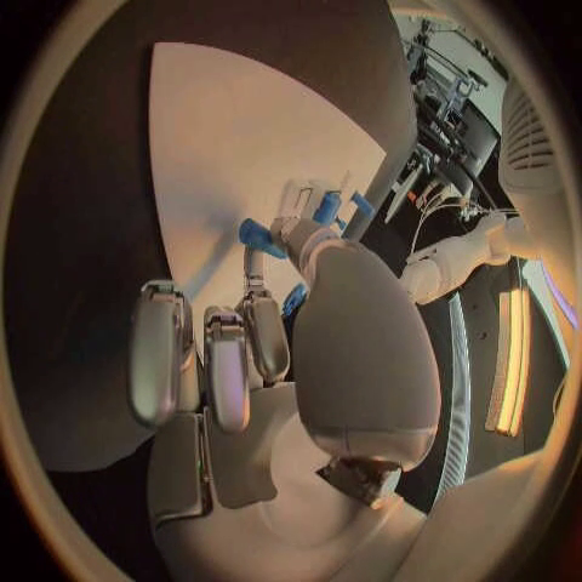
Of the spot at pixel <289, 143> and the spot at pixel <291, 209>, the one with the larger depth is the spot at pixel <291, 209>.
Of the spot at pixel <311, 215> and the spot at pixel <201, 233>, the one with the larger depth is the spot at pixel <311, 215>.
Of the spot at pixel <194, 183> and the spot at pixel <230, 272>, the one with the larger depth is the spot at pixel <230, 272>.
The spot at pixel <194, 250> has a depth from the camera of 4.2 in.
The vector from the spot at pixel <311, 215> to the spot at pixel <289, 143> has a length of 3.0 in.
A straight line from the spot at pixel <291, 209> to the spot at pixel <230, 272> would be 3.1 in long.
